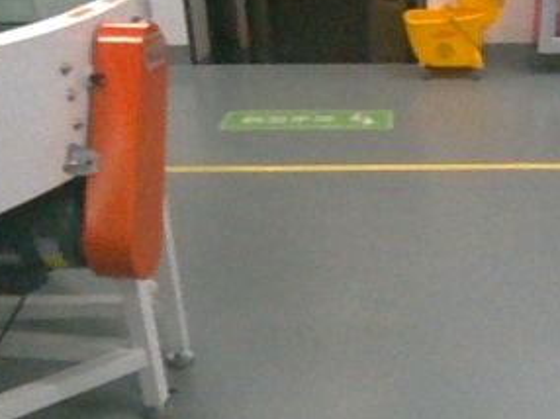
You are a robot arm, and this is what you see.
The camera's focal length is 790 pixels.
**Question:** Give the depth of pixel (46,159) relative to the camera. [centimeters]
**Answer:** Roughly 132cm.

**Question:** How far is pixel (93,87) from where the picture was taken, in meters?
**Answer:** Its depth is about 1.39m.

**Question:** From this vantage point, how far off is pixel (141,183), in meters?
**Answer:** Depth: 1.41m.

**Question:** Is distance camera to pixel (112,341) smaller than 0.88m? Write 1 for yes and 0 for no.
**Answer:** 0

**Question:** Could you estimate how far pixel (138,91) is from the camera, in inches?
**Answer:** 54in from the camera.

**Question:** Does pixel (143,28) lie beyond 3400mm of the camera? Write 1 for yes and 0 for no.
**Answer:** 0

